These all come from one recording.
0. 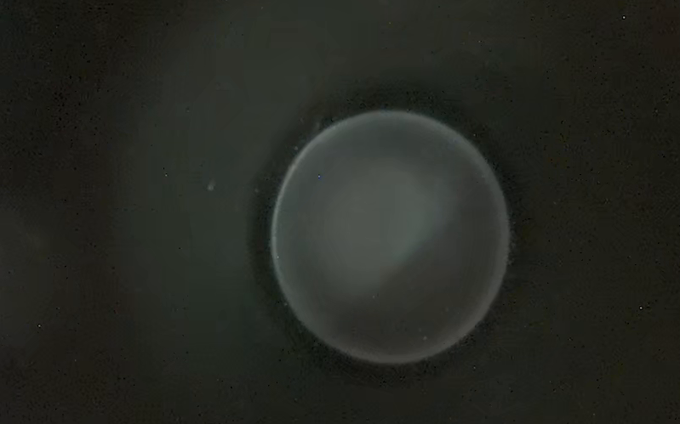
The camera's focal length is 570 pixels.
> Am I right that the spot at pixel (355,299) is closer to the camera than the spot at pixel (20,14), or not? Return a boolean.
False
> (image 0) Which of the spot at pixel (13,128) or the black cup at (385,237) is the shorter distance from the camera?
The spot at pixel (13,128).
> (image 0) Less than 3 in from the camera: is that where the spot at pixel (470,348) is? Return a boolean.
False
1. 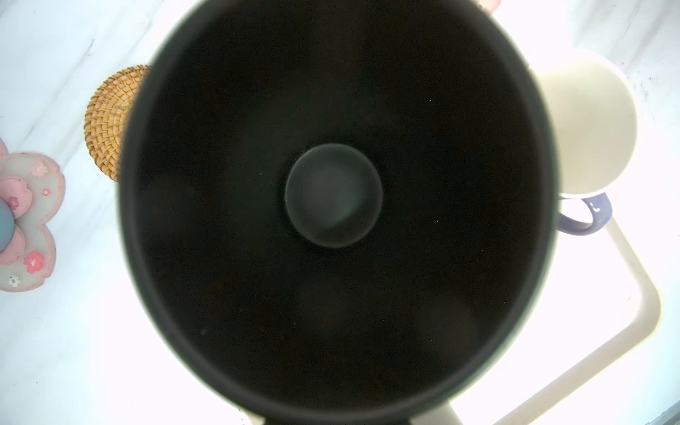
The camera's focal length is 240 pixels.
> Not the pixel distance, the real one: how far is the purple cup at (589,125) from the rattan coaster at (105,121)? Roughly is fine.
16 in.
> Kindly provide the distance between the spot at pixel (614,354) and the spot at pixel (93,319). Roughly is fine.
19 in.
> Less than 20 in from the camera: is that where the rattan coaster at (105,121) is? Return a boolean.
True
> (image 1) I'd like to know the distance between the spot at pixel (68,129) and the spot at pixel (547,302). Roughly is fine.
19 in.
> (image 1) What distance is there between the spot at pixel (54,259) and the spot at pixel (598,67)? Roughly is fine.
18 in.
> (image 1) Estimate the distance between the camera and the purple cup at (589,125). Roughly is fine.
7 in.
